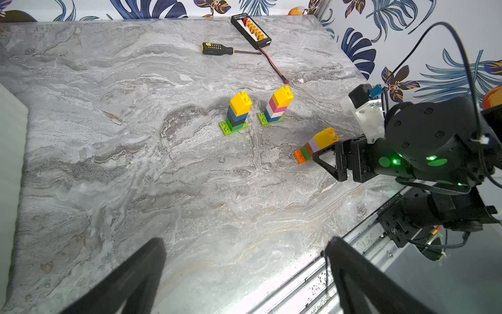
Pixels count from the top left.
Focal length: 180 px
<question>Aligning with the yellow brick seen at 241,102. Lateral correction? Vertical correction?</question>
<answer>1.1 cm to the left; 0.6 cm up</answer>
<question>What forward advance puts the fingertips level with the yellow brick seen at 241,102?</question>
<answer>29.0 cm</answer>
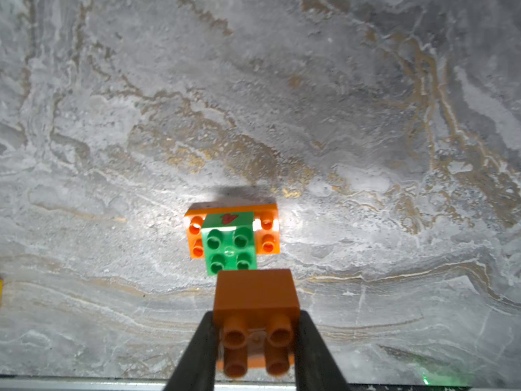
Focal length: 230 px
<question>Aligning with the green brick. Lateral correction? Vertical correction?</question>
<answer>1.9 cm to the left; 0.3 cm up</answer>
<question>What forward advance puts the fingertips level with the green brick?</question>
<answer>5.1 cm</answer>
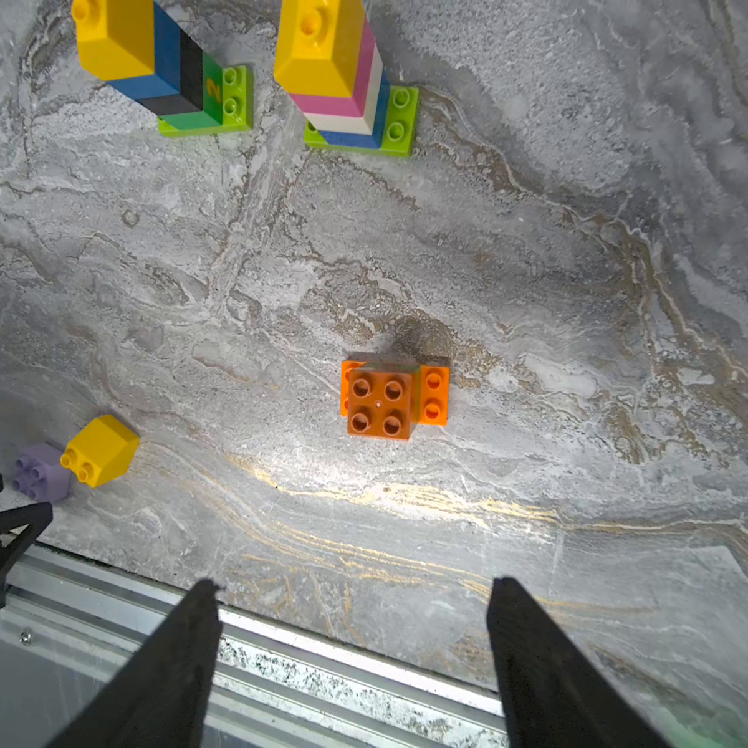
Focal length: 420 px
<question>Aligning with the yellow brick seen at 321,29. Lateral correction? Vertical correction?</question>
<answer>1.5 cm to the left; 12.1 cm up</answer>
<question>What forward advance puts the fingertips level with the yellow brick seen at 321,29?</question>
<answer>12.1 cm</answer>
